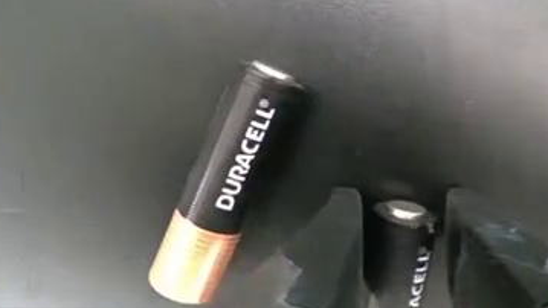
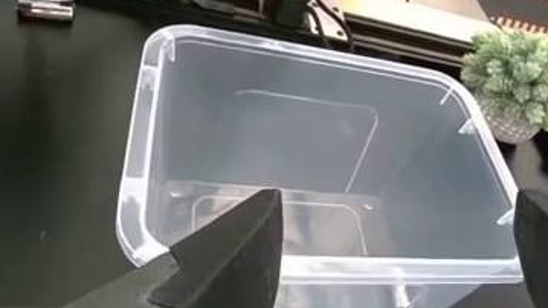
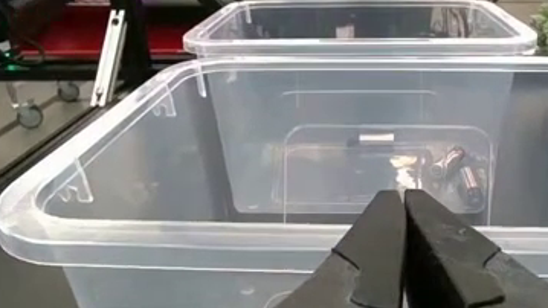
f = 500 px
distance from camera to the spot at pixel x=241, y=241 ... 15 centimetres.
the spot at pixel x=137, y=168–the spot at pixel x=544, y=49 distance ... 53 centimetres.
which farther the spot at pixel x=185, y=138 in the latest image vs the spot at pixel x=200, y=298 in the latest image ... The spot at pixel x=185, y=138 in the latest image.
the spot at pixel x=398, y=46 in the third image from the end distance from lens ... 10 centimetres.
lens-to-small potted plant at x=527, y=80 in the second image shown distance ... 52 centimetres.
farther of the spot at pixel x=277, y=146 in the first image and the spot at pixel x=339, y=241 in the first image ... The spot at pixel x=277, y=146 in the first image.
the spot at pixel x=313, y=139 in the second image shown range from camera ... 42 centimetres.
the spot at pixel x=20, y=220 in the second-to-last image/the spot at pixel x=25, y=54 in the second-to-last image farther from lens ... The spot at pixel x=25, y=54 in the second-to-last image.
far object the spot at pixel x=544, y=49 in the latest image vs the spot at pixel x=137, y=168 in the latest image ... The spot at pixel x=544, y=49 in the latest image.
